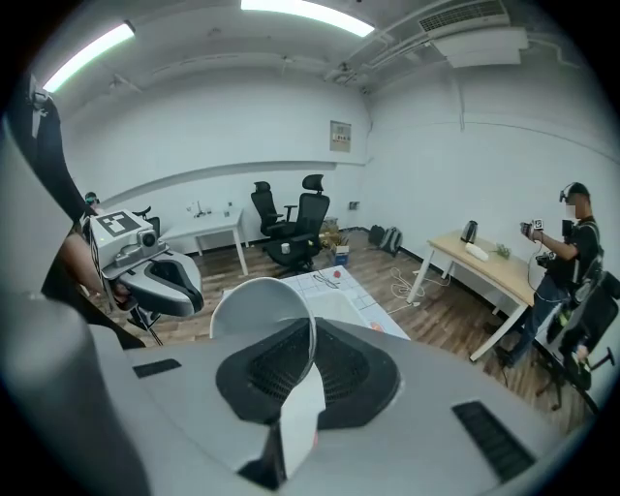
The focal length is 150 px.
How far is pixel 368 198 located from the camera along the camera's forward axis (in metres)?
2.92

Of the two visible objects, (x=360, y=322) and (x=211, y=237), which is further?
(x=211, y=237)

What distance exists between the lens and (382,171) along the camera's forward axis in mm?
2435

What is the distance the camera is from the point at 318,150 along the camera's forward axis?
233.3cm

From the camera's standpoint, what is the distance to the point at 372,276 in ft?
6.08

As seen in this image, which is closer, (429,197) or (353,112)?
(429,197)

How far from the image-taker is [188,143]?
5.155ft

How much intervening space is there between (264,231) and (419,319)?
2.31m

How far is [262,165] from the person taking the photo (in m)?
2.20

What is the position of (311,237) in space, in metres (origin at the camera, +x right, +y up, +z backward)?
(0.008, 0.092, -1.408)

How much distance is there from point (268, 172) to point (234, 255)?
60.25 inches

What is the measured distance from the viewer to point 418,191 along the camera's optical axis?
1.90 meters

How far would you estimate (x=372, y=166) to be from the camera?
2622mm

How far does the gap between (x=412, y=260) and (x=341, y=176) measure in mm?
2022

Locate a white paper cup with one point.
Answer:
(257, 311)

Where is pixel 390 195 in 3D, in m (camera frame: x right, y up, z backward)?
(1.456, 0.949, -2.393)

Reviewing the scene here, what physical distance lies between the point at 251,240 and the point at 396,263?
8.387 feet

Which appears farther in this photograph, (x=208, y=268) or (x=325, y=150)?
(x=325, y=150)
